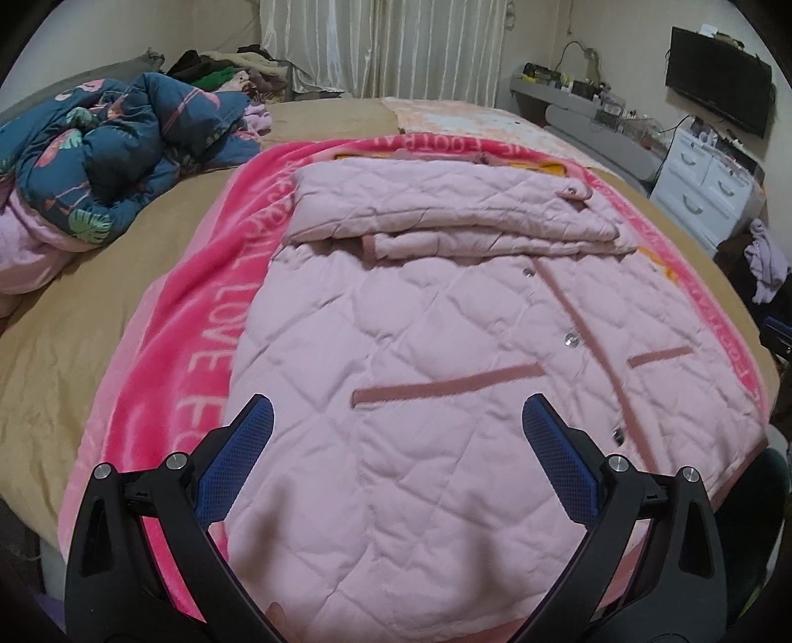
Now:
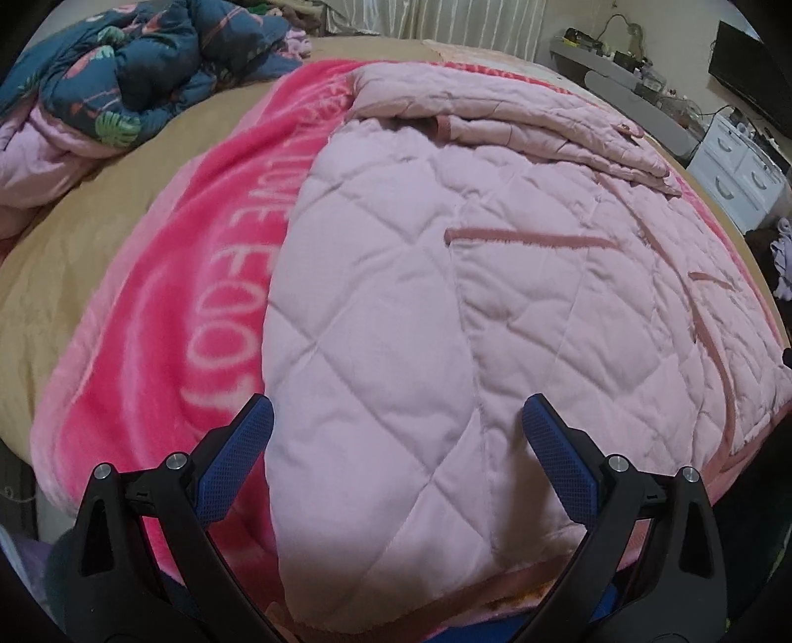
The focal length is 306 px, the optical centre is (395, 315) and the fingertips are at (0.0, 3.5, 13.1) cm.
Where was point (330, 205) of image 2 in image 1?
[258, 373]
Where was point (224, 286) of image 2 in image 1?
[189, 435]
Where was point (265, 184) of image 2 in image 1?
[215, 322]
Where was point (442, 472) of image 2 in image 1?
[343, 585]
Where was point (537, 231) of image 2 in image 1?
[440, 378]
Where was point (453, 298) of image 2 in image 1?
[353, 460]
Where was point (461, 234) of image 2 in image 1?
[365, 397]
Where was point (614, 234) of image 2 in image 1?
[535, 350]
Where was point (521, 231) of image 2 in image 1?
[422, 382]
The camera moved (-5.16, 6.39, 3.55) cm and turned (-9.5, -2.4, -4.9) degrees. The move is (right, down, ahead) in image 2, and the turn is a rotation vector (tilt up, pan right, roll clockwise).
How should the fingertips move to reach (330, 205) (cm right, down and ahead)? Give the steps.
In image 1: (258, 373)
Lens distortion: too large to triangulate
Estimated depth ~ 16.7 cm
Right of the camera ~ -3.7 cm
Down from the camera ~ -6.4 cm
Offset = (right, down, depth) - fingertips = (-3.7, -6.4, 16.7) - (0.0, 3.5, 13.1) = (-3.7, -9.9, 3.6) cm
Between the fingers? no
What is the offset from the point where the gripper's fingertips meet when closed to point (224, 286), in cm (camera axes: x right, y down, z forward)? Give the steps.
In image 1: (189, 435)
Lens distortion: too large to triangulate
Estimated depth ~ 16.6 cm
Right of the camera ~ -10.5 cm
Down from the camera ~ -1.8 cm
Offset = (right, down, depth) - fingertips = (-10.5, -1.8, 16.6) - (0.0, 3.5, 13.1) = (-10.5, -5.3, 3.5) cm
Between the fingers? no
